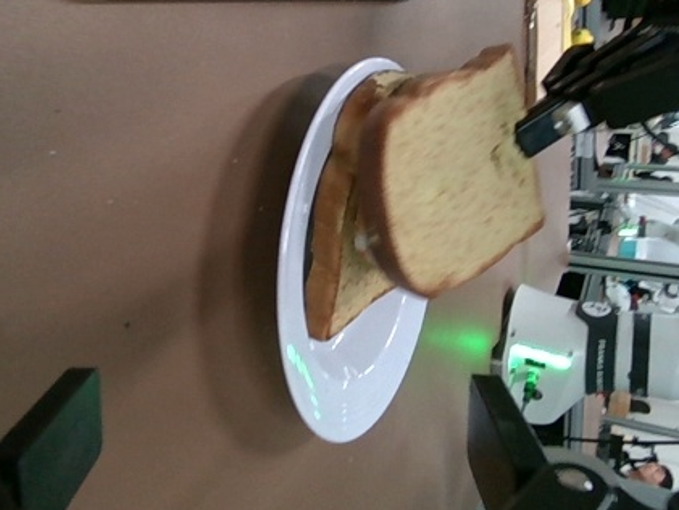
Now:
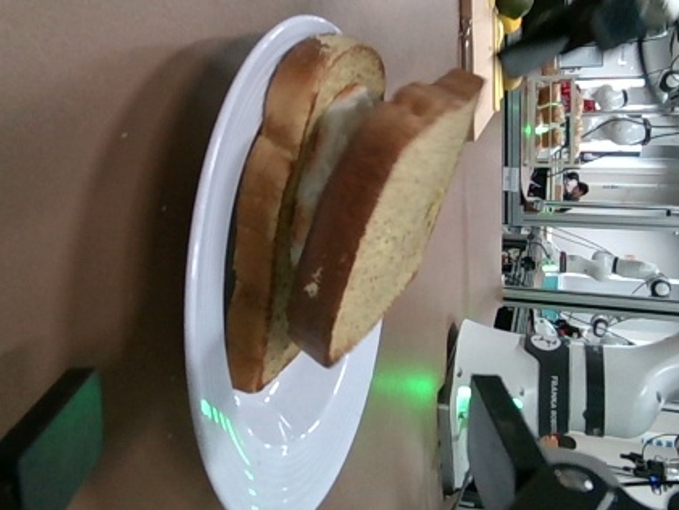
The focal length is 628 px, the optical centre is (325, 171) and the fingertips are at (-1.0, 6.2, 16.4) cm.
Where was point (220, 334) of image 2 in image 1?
[300, 299]
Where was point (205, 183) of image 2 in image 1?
[293, 190]
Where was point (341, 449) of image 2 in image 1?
[392, 385]
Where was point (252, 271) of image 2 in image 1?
[324, 254]
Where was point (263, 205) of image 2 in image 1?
[333, 208]
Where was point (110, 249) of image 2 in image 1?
[227, 239]
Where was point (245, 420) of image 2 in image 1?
[317, 361]
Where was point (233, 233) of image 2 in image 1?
[311, 226]
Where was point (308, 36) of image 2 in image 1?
[368, 76]
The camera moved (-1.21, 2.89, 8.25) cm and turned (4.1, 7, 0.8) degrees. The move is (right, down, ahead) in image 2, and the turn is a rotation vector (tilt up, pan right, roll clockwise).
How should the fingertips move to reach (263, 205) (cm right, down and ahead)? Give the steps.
Same point in image 1: (333, 208)
Lens distortion: small
Without the rotation = (333, 208) rotated by (-4.1, -7, -0.8) degrees = (257, 254)
Disparity in y = 254 - 205 = 49 px
Pixels from centre = 254 - 171 = 83 px
Depth = (focal length · move down - pixels from centre · move ahead) / disparity = (628 · 2.89 - 83 · 8.25) / 49 = (1814.92 - 684.75) / 49 = 1130.17 / 49 = 23.1 cm
Right of the camera = (x - centre x) · depth / focal length = (263 - 325) · 23.1 / 628 = -2.3 cm
Down from the camera = (y - centre y) · depth / focal length = (205 - 171) · 23.1 / 628 = 1.3 cm
From the fingertips = (right, down, depth) - fingertips = (-2.3, 1.3, 23.1) - (-1.0, 6.2, 16.4) = (-1.3, -4.9, 6.7) cm
Between the fingers? no
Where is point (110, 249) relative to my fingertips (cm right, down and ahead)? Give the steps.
Same point in image 1: (227, 239)
Lens distortion: small
Without the rotation = (227, 239) rotated by (-4.1, -7, -0.8) degrees = (146, 289)
Disparity in y = 289 - 249 = 40 px
Pixels from centre = 289 - 171 = 118 px
Depth = (focal length · move down - pixels from centre · move ahead) / disparity = (628 · 2.89 - 118 · 8.25) / 40 = (1814.92 - 973.5) / 40 = 841.42 / 40 = 21.0 cm
Right of the camera = (x - centre x) · depth / focal length = (110 - 325) · 21.0 / 628 = -7.2 cm
Down from the camera = (y - centre y) · depth / focal length = (249 - 171) · 21.0 / 628 = 2.6 cm
From the fingertips = (right, down, depth) - fingertips = (-7.2, 2.6, 21.0) - (-1.0, 6.2, 16.4) = (-6.2, -3.6, 4.6) cm
Between the fingers? no
